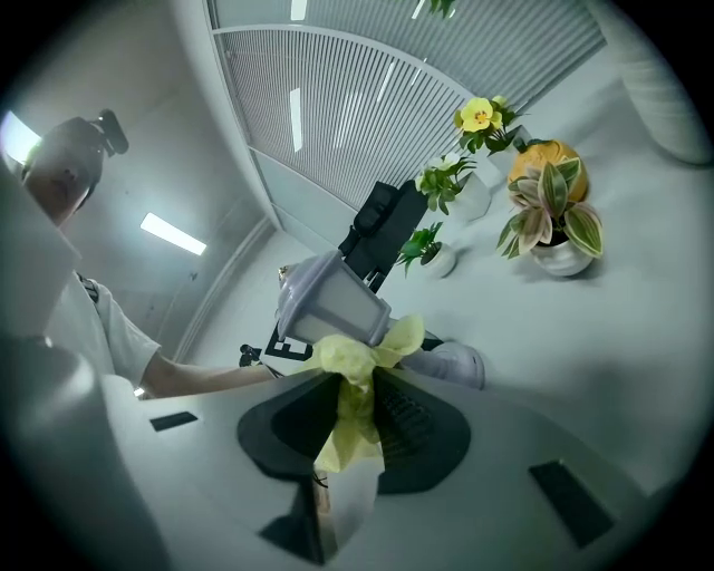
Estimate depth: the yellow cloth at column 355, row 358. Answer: The camera is 97 mm from the yellow cloth at column 355, row 358.
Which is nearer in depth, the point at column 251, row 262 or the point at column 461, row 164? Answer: The point at column 461, row 164, it seems.
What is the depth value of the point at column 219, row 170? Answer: Roughly 1648 mm from the viewpoint.
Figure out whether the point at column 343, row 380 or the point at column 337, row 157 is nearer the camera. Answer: The point at column 343, row 380 is closest.
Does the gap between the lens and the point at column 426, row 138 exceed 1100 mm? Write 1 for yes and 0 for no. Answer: 0
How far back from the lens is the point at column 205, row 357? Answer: Looks like 2929 mm.
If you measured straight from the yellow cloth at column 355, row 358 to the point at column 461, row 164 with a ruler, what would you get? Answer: Roughly 344 mm.
